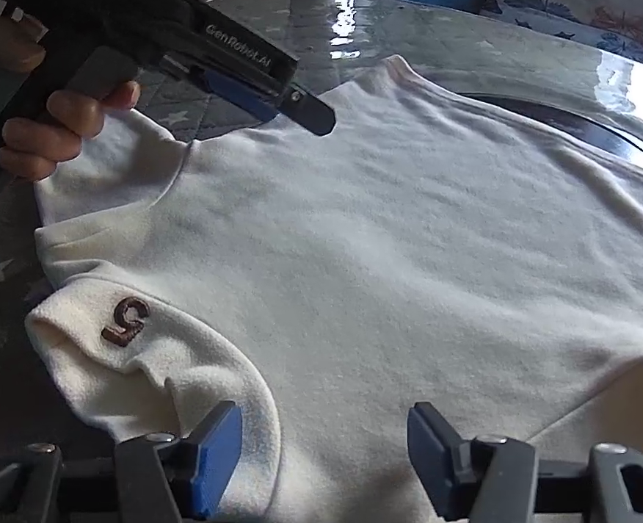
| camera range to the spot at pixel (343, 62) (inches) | 18.9 |
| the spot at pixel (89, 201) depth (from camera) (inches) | 11.7 |
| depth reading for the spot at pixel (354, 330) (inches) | 8.3 |
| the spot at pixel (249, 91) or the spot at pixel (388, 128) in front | spot at pixel (249, 91) |
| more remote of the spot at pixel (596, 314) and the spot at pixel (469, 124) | spot at pixel (469, 124) |
